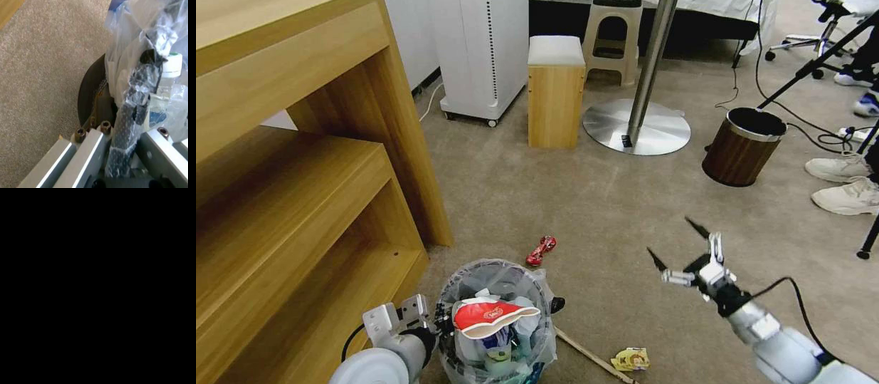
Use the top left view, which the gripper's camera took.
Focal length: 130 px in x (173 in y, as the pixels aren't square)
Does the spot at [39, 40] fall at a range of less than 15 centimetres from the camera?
no
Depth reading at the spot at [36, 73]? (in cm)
about 33.1 centimetres
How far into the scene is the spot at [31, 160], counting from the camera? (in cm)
about 29.6 centimetres
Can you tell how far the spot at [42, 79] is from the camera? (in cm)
about 33.3 centimetres
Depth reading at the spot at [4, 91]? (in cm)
about 30.1 centimetres
